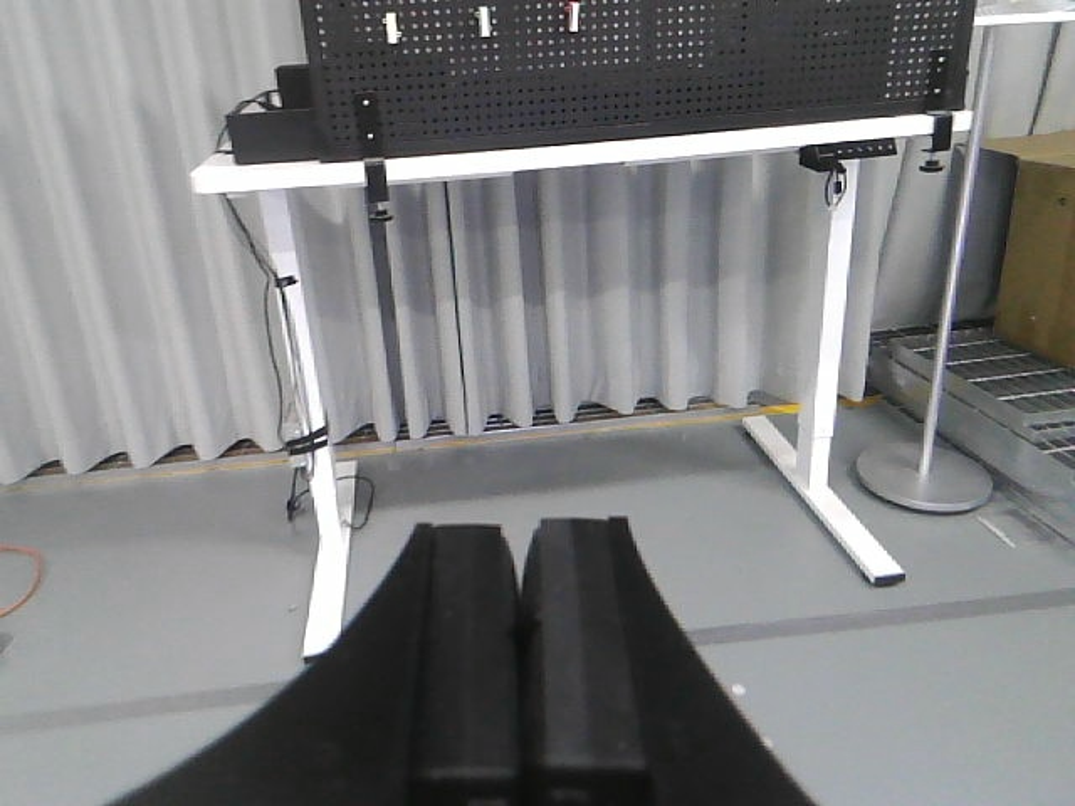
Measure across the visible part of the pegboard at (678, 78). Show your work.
True span ~ 97.0 cm
Opposite edges: (313, 78), (964, 78)
Span in the image = 964 - 313 = 651 px
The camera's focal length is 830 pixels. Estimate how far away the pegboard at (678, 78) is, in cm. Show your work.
Distance = focal length * true span / span in the image = 830 * 97.0 / 651 = 123.7 cm
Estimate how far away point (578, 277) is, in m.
2.040
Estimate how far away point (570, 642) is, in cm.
9.1
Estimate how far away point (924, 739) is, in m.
1.216
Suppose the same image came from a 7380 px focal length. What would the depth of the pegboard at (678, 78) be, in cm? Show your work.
Distance = focal length * true span / span in the image = 7380 * 97.0 / 651 = 1099.6 cm
